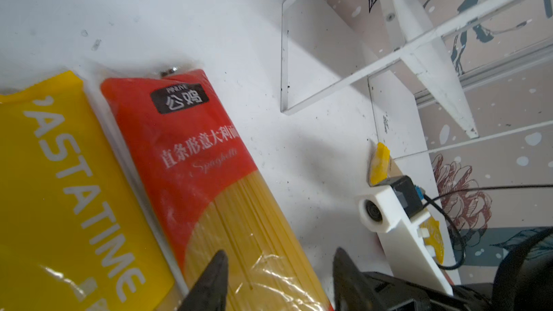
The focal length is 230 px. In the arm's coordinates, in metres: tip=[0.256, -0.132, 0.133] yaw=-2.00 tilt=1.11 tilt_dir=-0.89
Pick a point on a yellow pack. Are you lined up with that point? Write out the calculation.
Yellow pack: at (61, 266)
Going straight down, the gripper lands at: (187, 257)
Gap right in the image ≈ -0.062 m
Gap up in the image ≈ -0.002 m
Image right, in the arm's axes = (cos(yaw), sin(yaw)) = (cos(-2.00), sin(-2.00)) = (-0.416, -0.909)
Image up, in the arm's axes = (-sin(yaw), cos(yaw)) = (0.909, -0.416)
Move = gap right · image right + gap up · image up = -0.062 · (-0.416, -0.909) + (-0.002) · (0.909, -0.416) = (0.024, 0.057) m
Goal = tip + move = (0.256, -0.132) + (0.024, 0.057) = (0.280, -0.075) m
Length of the move = √(0.024² + 0.057²) = 0.062 m
Lined up (within 0.02 m)? 0.062 ≥ 0.02, so no
